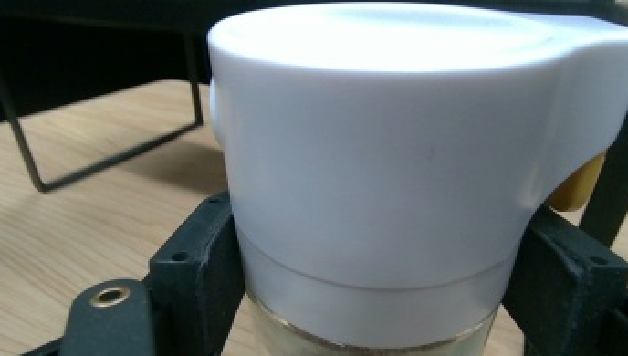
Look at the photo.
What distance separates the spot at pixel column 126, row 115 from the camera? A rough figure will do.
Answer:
~477 millimeters
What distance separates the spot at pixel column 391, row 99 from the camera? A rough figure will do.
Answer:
~49 millimeters
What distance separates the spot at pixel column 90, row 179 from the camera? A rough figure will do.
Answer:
~334 millimeters
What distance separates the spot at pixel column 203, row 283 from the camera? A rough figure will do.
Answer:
~68 millimeters
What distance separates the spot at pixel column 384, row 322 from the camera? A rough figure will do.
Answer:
~67 millimeters
